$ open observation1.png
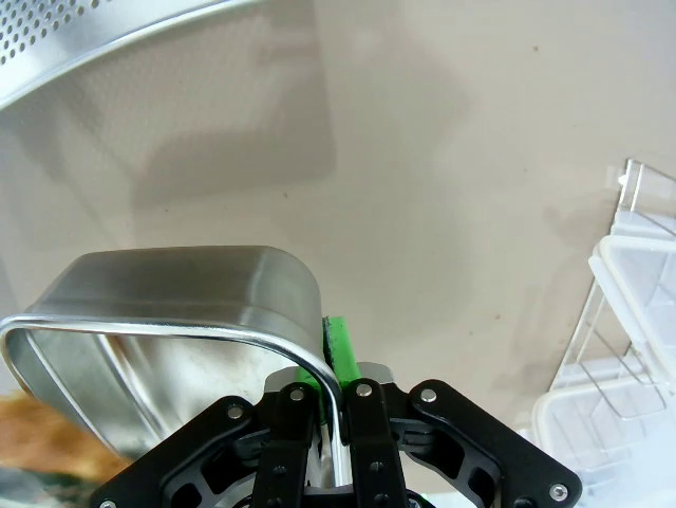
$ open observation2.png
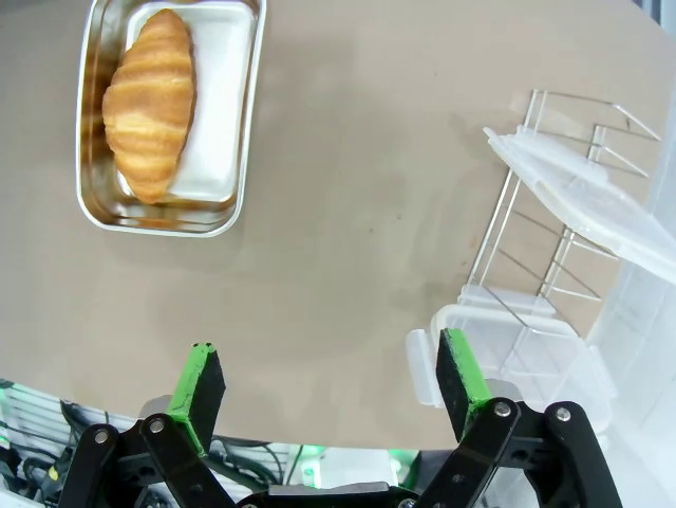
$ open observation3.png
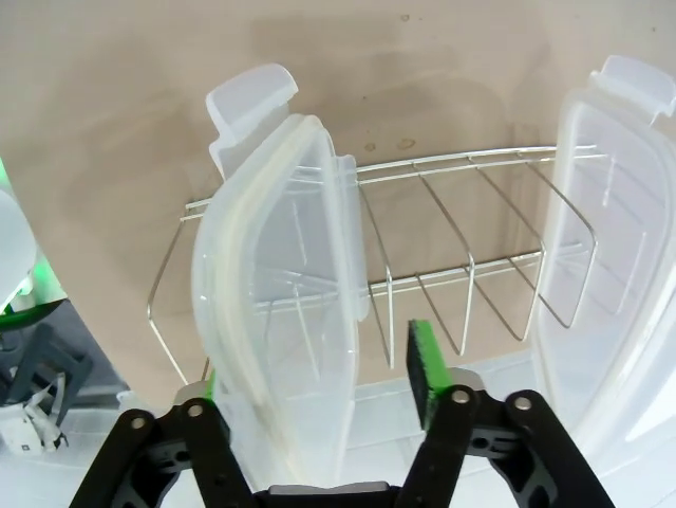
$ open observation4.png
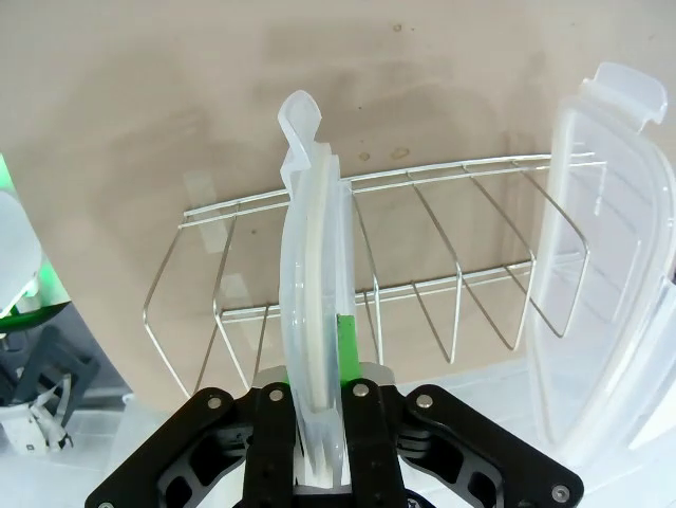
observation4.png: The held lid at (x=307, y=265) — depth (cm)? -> 11
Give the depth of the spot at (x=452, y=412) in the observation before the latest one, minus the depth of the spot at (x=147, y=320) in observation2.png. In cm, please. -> -24
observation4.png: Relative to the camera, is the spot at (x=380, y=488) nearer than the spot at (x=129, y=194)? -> Yes
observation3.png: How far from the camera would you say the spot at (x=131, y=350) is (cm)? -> 31
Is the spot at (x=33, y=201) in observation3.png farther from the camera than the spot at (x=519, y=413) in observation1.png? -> No
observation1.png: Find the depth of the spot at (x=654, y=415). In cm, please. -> 27
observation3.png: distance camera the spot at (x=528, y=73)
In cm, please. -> 21
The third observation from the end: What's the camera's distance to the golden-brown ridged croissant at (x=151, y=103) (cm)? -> 22
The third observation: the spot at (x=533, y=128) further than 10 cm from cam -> Yes
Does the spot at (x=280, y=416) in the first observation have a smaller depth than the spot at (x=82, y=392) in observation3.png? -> Yes
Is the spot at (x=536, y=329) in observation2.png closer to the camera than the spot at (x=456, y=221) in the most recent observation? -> No
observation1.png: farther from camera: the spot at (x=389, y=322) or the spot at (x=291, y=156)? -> spot at (x=389, y=322)
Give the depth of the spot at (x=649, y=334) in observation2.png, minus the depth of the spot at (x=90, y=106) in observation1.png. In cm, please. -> 75
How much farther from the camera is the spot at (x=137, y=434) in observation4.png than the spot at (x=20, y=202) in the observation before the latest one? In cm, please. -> 125
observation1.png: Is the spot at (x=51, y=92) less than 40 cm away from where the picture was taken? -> Yes
